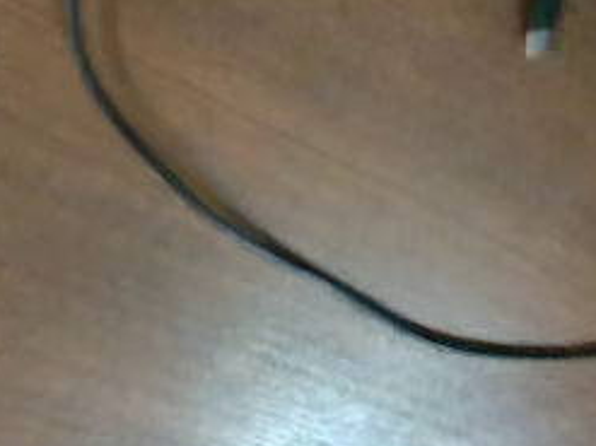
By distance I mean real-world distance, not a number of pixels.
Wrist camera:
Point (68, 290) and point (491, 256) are 14 cm apart.
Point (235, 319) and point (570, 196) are 11 cm apart.
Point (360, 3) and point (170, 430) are 15 cm apart.
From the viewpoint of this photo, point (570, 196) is 27 cm away.
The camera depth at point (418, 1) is 23 cm.
